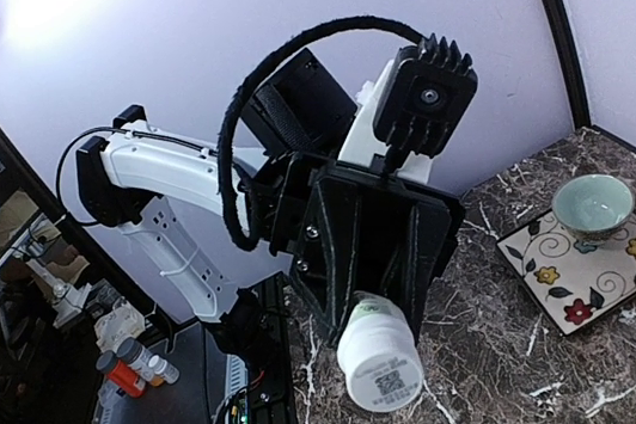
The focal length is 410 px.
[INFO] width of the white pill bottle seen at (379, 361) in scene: 2.7 centimetres
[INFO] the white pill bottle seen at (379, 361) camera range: 12.6 centimetres
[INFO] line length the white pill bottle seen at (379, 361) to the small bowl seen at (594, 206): 53.0 centimetres
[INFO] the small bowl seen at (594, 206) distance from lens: 50.0 centimetres
